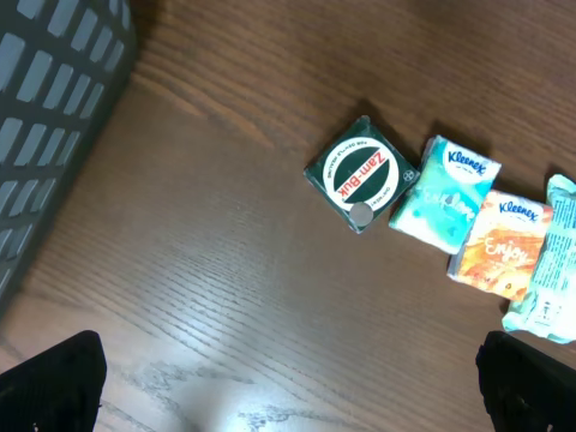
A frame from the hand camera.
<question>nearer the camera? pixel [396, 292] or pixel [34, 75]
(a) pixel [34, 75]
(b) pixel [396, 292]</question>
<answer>(a)</answer>
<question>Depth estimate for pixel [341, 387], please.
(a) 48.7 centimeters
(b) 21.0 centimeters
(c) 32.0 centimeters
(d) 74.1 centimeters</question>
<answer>(c)</answer>
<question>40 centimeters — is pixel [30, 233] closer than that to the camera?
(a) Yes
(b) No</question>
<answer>(a)</answer>
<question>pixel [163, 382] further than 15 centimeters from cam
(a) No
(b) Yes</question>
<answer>(b)</answer>
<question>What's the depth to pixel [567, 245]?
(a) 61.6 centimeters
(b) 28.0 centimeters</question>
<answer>(b)</answer>
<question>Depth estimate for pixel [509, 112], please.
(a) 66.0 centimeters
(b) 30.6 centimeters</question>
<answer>(b)</answer>
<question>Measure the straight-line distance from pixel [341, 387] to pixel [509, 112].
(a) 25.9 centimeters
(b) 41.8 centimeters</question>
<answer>(a)</answer>
